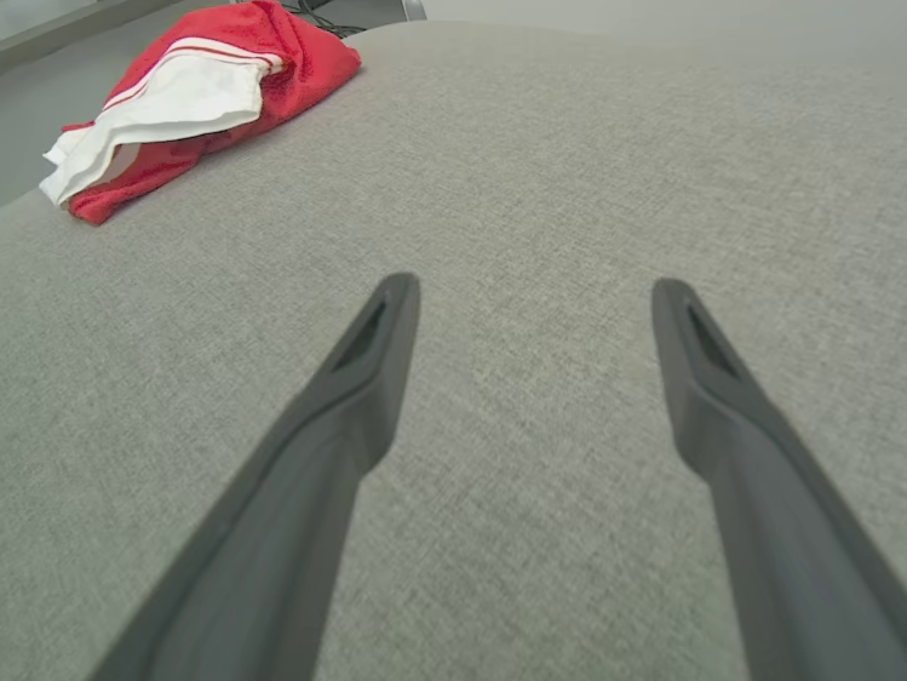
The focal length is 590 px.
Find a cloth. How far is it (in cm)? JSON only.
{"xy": [241, 66], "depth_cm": 35.2}
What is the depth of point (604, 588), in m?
0.13
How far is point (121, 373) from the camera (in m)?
0.22
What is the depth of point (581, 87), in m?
0.34
